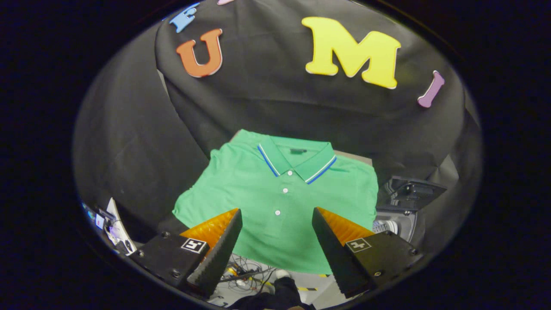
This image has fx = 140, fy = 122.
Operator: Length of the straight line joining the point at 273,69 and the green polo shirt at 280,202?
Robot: Straight-line distance, the point at 273,69 to the green polo shirt at 280,202: 22.6 in.
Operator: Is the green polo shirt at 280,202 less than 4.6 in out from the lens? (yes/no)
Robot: No.
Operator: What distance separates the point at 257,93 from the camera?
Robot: From the lens, the point at 257,93 is about 24.2 in away.
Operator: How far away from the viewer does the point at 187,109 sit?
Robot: Along the camera's viewing axis, the point at 187,109 is 31.0 in out.
